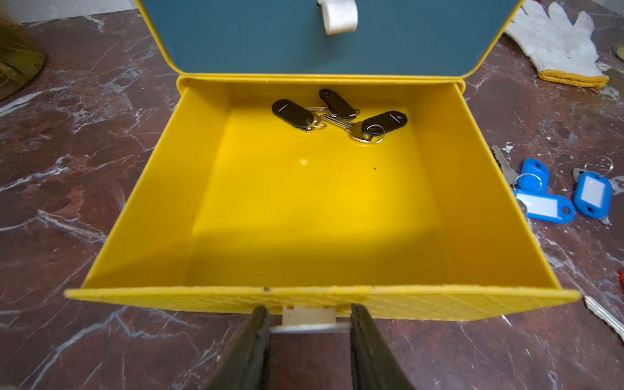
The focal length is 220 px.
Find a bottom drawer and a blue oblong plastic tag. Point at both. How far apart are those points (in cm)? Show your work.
Bottom drawer: at (269, 214), depth ≈ 16.8 cm
Blue oblong plastic tag: at (549, 207), depth ≈ 18.0 cm
Difference in the image plane ≈ 22.8 cm
Depth difference = 18.0 - 16.8 = 1.2 cm
Straight-line distance = √(difference in the image plane² + depth difference²) = √(22.8² + 1.2²) = 22.8 cm
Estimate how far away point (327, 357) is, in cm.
13.2
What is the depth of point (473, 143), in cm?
13.3
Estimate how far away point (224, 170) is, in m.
0.187
